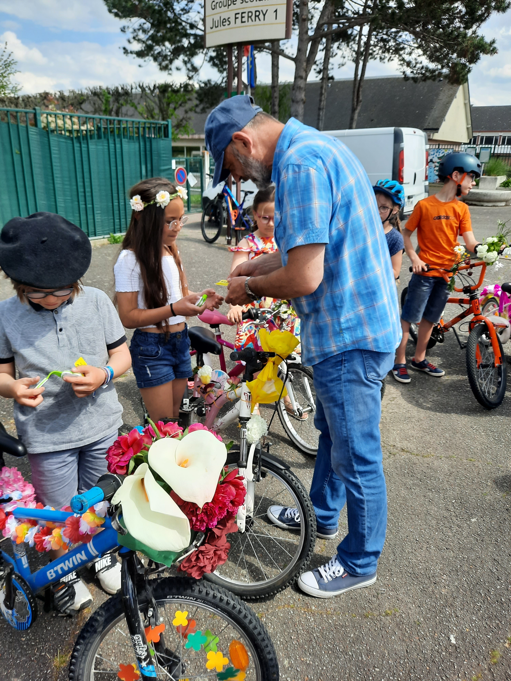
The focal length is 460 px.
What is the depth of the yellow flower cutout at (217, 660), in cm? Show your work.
Endpoints: (206, 662), (228, 662)
Actual size ≈ 6.9 cm
Apparent size = 228 − 206 = 22 px
Distance = focal length × actual size / apparent size = 460 × 6.9 / 22 = 144.3 cm
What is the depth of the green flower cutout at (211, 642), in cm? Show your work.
Endpoints: (208, 629), (207, 652)
Actual size ≈ 7.4 cm
Apparent size = √((208 − 207)² + (652 − 629)²) = 23 px
Distance = focal length × actual size / apparent size = 460 × 7.4 / 23 = 148.0 cm
